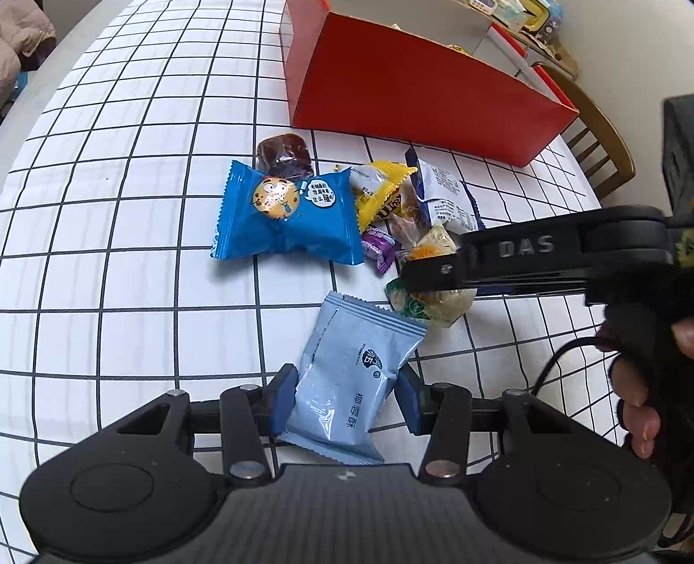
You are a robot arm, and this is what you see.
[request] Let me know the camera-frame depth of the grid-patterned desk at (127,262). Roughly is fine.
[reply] 17 centimeters
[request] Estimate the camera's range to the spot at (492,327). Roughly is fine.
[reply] 23 centimeters
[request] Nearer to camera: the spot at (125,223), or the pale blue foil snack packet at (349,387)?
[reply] the pale blue foil snack packet at (349,387)
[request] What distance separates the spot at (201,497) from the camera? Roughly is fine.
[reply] 5 centimeters
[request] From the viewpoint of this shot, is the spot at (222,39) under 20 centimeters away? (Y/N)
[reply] N
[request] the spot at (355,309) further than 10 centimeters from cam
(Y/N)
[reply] Y
